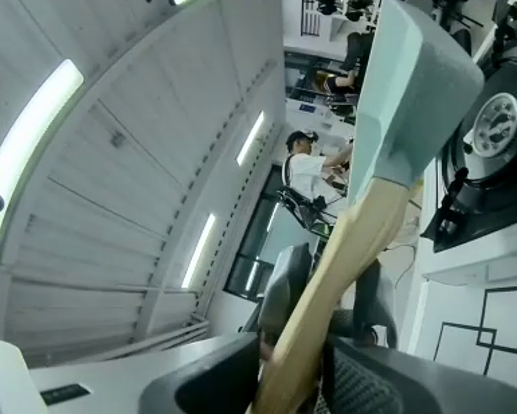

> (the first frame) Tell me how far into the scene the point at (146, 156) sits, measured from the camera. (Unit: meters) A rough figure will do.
~2.2 meters.
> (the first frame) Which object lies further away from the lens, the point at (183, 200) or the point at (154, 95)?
The point at (183, 200).
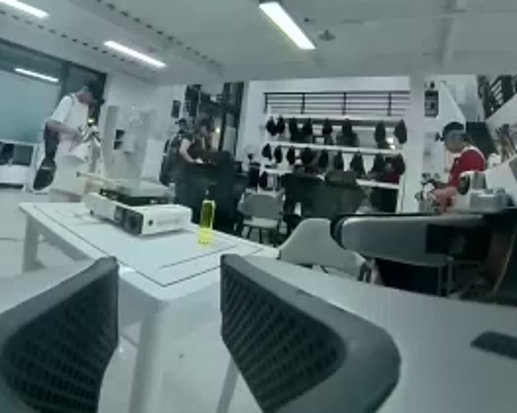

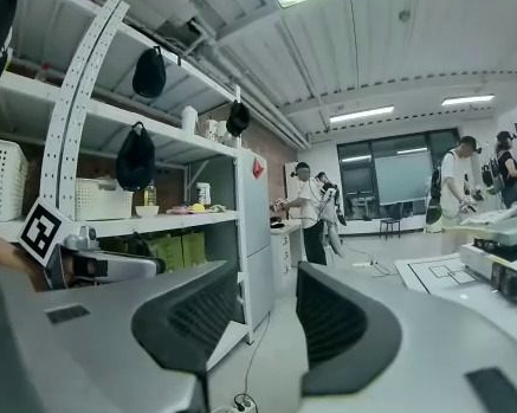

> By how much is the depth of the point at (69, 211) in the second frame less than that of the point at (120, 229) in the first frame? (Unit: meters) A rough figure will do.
1.1 meters.
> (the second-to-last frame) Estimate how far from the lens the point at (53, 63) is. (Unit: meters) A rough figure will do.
~3.8 meters.
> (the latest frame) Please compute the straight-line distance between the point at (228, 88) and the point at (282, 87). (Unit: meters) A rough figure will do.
~1.1 meters.
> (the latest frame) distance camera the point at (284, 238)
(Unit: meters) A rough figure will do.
~2.2 meters.
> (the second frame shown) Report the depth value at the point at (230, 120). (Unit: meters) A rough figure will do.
~4.6 meters.
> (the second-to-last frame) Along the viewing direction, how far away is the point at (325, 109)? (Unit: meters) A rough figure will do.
~4.6 meters.
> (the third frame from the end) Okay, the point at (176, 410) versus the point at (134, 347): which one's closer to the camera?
The point at (176, 410).
